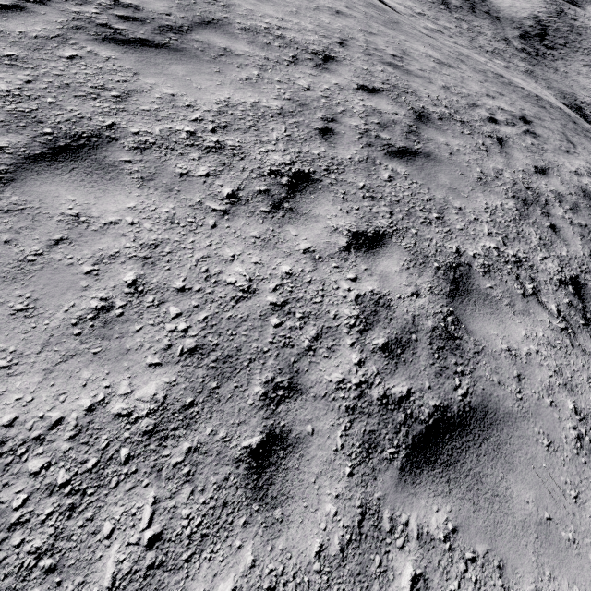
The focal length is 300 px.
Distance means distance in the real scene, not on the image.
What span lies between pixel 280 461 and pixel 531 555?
6.10 feet

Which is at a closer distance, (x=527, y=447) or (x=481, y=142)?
(x=527, y=447)

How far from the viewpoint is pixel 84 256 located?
2172 millimetres

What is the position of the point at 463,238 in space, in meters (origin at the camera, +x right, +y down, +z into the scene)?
(2.19, -0.74, 3.86)

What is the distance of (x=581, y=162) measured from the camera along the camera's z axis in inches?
313

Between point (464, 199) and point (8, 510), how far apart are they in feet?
18.2

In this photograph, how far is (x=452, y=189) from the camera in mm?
4527

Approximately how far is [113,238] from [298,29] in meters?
6.64

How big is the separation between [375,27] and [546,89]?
161 feet

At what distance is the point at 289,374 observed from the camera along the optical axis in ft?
7.05

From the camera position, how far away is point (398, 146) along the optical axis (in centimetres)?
471

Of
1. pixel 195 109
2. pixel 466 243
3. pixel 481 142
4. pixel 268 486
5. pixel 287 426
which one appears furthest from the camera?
pixel 481 142

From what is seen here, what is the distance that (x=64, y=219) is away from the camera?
90.2 inches

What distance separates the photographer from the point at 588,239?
514 centimetres

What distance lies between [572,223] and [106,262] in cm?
716

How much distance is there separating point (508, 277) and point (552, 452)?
2027 millimetres

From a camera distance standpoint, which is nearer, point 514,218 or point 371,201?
point 371,201

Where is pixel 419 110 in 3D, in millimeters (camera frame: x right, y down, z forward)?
(2478, -3693, 5895)

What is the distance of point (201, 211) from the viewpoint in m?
2.74

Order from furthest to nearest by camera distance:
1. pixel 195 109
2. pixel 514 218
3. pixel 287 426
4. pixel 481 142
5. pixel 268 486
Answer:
1. pixel 481 142
2. pixel 514 218
3. pixel 195 109
4. pixel 287 426
5. pixel 268 486

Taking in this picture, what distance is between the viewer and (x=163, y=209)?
103 inches

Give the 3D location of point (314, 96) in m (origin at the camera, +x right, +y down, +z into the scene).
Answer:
(0.30, -3.16, 4.70)

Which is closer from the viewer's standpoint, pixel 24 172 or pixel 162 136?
pixel 24 172
